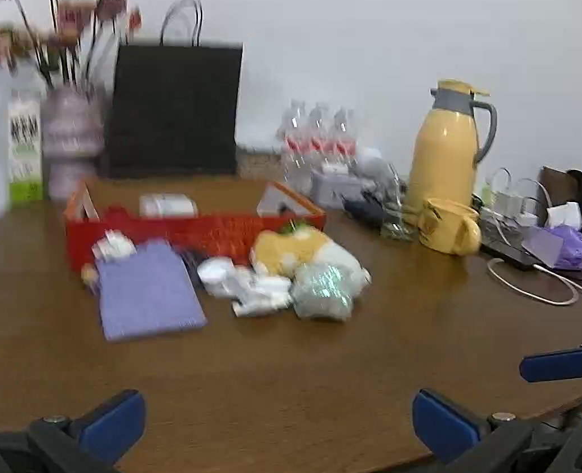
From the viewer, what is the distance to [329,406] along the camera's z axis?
0.997 ft

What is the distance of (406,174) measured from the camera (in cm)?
111.1

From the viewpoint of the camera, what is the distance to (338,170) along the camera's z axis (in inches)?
36.77

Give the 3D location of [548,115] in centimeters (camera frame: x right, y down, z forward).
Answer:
(88.1, -44.1, 121.3)

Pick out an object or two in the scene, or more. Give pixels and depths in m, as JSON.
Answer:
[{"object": "white packet", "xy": [167, 205], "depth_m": 0.636}, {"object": "purple cloth", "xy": [147, 296], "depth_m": 0.398}]

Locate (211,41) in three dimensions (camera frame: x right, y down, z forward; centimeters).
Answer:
(-17.3, -44.0, 85.8)

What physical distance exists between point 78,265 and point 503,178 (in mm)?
1229

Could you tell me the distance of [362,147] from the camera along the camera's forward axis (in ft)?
3.427

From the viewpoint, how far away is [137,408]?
12.3cm

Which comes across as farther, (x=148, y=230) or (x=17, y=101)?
(x=17, y=101)

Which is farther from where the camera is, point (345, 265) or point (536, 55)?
point (536, 55)

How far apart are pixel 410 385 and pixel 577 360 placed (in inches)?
6.29

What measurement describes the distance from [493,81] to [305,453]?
121.1 cm

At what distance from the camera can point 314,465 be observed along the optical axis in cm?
24.4

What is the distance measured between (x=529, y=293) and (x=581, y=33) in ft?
4.127

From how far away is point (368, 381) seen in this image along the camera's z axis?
33.9 centimetres

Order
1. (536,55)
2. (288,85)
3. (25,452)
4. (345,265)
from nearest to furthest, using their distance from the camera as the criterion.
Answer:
(25,452) < (345,265) < (288,85) < (536,55)

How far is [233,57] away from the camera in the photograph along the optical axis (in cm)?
78.5
